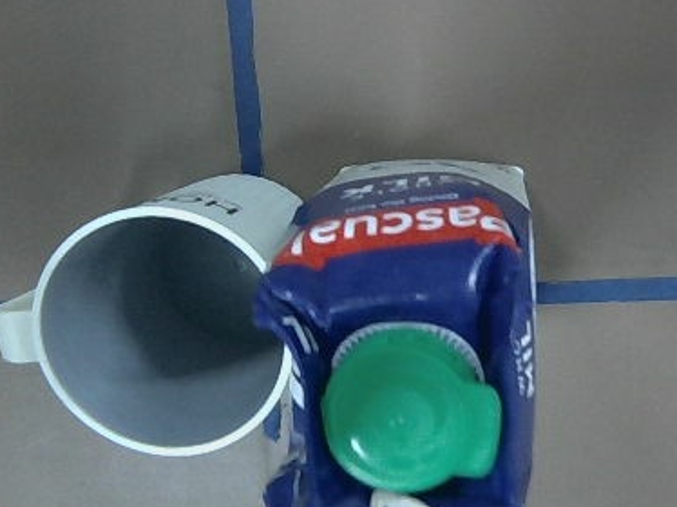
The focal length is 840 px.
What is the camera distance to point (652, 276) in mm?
338

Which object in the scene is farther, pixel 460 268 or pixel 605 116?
pixel 605 116

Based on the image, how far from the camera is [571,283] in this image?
0.344 m

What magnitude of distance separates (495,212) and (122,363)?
17.7cm

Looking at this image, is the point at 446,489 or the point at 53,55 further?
the point at 53,55

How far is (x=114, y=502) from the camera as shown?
0.402 metres

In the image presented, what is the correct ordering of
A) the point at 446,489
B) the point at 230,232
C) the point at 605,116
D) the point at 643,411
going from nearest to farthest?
the point at 446,489
the point at 230,232
the point at 605,116
the point at 643,411

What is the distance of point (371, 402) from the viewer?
0.523 ft

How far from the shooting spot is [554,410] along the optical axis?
0.358 metres

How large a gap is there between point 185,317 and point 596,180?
0.594 feet

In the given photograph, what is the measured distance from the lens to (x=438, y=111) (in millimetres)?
335

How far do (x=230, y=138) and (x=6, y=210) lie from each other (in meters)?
0.104

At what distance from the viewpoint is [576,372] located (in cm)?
35.2

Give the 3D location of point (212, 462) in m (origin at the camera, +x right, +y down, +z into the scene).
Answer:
(-0.057, 0.095, 0.390)

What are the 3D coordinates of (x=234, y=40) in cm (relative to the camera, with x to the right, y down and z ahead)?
(-4.1, -8.5, 34.1)

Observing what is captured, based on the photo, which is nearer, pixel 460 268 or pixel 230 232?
pixel 460 268

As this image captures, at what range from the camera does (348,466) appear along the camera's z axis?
0.162 m

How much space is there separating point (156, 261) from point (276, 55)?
3.85 inches

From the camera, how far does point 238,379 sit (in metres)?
0.327

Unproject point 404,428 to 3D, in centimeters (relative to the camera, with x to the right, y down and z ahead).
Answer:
(1.2, 3.3, 15.8)

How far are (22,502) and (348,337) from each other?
0.970 ft

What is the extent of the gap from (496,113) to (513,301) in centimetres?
17.7

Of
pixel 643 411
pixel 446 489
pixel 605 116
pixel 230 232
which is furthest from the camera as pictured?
pixel 643 411
